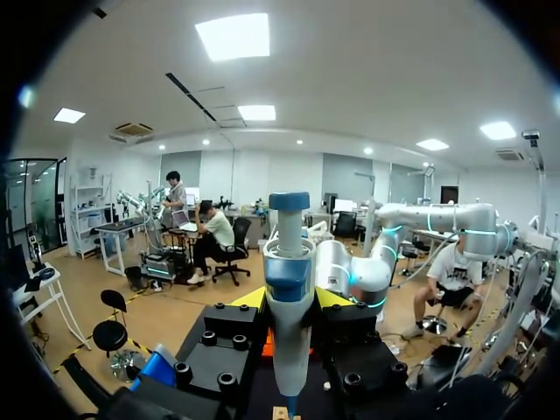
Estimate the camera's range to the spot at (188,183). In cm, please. 513.9 centimetres from the camera.
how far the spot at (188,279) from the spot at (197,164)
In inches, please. roughly 161.7 inches
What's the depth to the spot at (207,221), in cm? 232.6 centimetres from the camera.
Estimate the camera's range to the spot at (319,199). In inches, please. Estimated at 214.0 inches.
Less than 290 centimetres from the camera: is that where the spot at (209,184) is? no
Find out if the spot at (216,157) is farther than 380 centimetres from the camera yes
